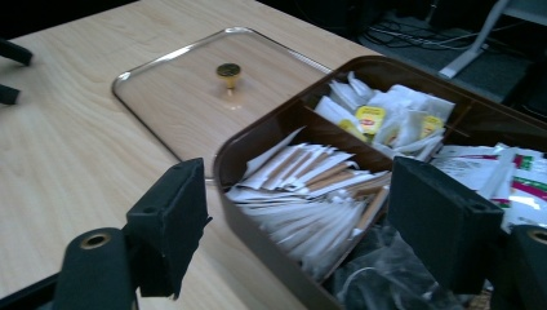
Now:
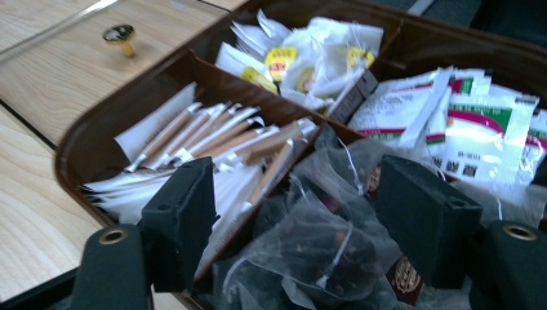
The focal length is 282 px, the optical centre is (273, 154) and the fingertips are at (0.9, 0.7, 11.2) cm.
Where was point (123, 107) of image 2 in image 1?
[251, 138]
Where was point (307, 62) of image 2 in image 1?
[395, 123]
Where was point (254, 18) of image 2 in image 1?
[346, 78]
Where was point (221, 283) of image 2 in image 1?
[341, 285]
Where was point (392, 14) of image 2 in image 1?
[464, 93]
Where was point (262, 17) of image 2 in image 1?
[352, 77]
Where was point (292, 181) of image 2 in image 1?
[389, 218]
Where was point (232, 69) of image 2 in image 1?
[332, 119]
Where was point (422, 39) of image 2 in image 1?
[483, 114]
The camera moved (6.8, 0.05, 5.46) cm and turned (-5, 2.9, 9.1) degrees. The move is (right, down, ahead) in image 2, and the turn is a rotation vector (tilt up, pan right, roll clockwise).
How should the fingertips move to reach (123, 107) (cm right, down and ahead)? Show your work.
Match in image 1: (251, 138)
Lens distortion: small
With the camera's turn undone = (251, 138) rotated by (5, -2.9, -9.1) degrees = (232, 118)
Parallax in x = 232 - 123 = 109 px
Pixels from centre = 232 - 273 = -41 px
Depth = (focal length * move right - pixels from centre * move ahead) / parallax = (282 * 6.8 - (-41) * 5.46) / 109 = (1917.6 - (-223.86)) / 109 = 2141.46 / 109 = 19.6 cm
Right of the camera = (x - centre x) * depth / focal length = (123 - 273) * 19.6 / 282 = -10.4 cm
Down from the camera = (y - centre y) * depth / focal length = (107 - 154) * 19.6 / 282 = -3.3 cm
From the fingertips = (right, down, depth) - fingertips = (-10.4, -3.3, 19.6) - (0.9, 0.7, 11.2) = (-11.3, -4.0, 8.4) cm
Between the fingers? no
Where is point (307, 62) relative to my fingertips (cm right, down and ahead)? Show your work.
Match in image 1: (395, 123)
Lens distortion: small
With the camera's turn undone = (395, 123) rotated by (5, -2.9, -9.1) degrees = (372, 81)
Parallax in x = 372 - 307 = 65 px
Pixels from centre = 372 - 273 = 99 px
Depth = (focal length * move right - pixels from centre * move ahead) / parallax = (282 * 6.8 - 99 * 5.46) / 65 = (1917.6 - 540.54) / 65 = 1377.06 / 65 = 21.2 cm
Right of the camera = (x - centre x) * depth / focal length = (307 - 273) * 21.2 / 282 = 2.6 cm
Down from the camera = (y - centre y) * depth / focal length = (62 - 154) * 21.2 / 282 = -6.9 cm
From the fingertips = (right, down, depth) - fingertips = (2.6, -6.9, 21.2) - (0.9, 0.7, 11.2) = (1.7, -7.6, 10.0) cm
Between the fingers? no
